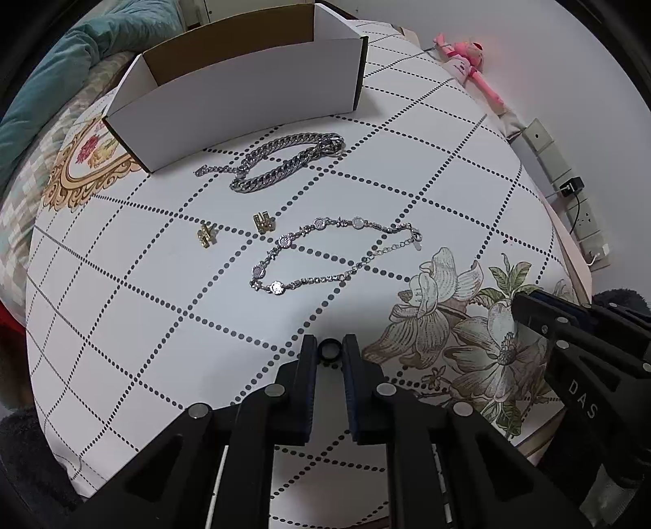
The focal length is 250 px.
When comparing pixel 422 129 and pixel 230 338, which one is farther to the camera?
pixel 422 129

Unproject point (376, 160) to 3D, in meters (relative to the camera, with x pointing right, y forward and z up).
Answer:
(0.033, 0.156, 0.080)

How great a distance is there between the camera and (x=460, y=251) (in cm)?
14.3

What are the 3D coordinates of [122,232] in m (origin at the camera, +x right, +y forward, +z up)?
(-0.154, 0.139, 0.034)

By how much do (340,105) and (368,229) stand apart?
103 millimetres

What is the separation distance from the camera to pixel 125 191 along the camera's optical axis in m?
0.147

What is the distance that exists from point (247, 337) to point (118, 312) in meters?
0.101

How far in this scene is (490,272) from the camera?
14.1cm

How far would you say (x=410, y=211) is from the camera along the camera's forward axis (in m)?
0.148

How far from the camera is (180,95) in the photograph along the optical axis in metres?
0.102

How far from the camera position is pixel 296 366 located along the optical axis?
9.5cm

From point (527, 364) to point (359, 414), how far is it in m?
0.146

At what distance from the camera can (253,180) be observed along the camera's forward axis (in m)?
0.145

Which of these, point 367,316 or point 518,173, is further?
point 518,173

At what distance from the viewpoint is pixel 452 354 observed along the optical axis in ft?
0.423

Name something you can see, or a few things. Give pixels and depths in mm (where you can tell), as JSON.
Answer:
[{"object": "black ring", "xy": [329, 349]}, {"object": "teal blanket", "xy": [53, 77]}, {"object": "thin jewelled bracelet", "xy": [325, 254]}, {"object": "heavy silver chain bracelet", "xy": [284, 161]}, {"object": "open white box", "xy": [243, 94], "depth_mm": 122}]

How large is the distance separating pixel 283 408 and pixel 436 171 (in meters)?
0.173
